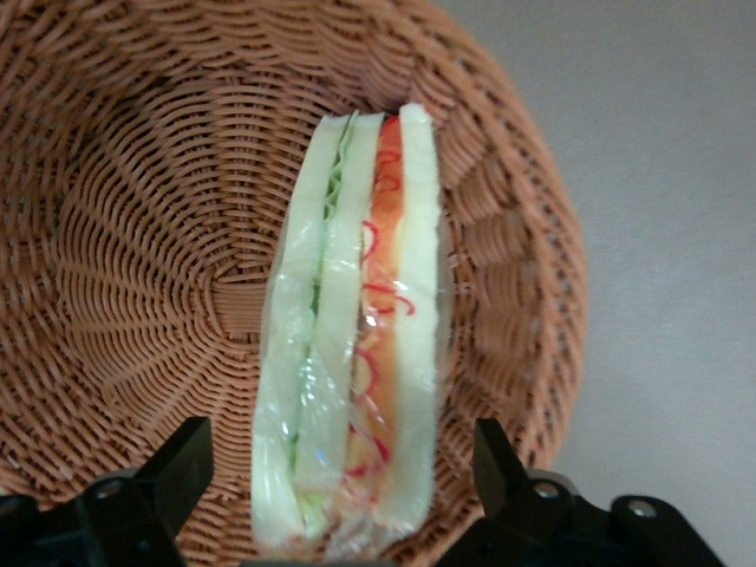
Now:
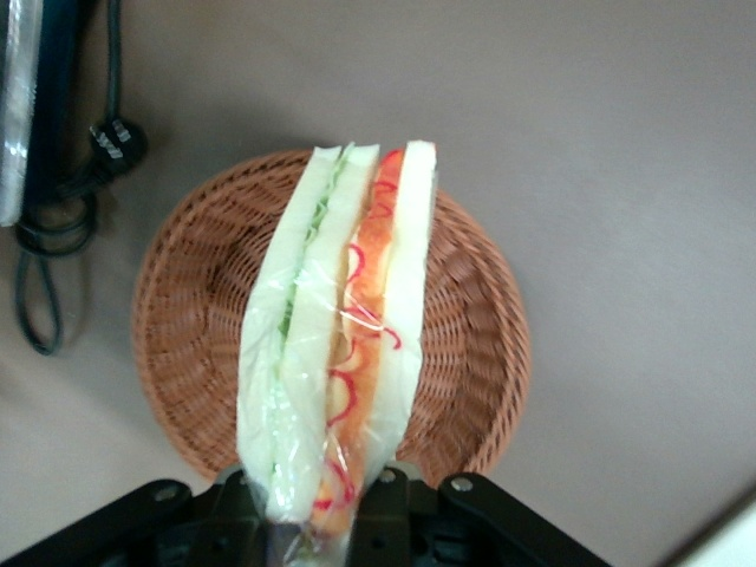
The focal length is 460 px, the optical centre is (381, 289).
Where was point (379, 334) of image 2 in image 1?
moved
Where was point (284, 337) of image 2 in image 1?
moved
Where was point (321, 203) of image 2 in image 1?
moved
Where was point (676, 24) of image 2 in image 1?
out of view
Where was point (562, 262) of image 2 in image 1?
[643, 285]
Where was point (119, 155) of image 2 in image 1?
out of view
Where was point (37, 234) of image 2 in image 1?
out of view
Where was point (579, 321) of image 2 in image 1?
[635, 380]
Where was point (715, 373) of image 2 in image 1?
out of view
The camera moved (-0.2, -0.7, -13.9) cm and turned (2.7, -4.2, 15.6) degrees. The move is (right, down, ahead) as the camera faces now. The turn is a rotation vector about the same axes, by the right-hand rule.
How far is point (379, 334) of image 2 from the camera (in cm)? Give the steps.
Same point in image 1: it moved, so can't triangulate
Depth ≈ 12.2 cm
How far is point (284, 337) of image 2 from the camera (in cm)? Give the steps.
Same point in image 1: it moved, so can't triangulate
Depth ≈ 12.0 cm
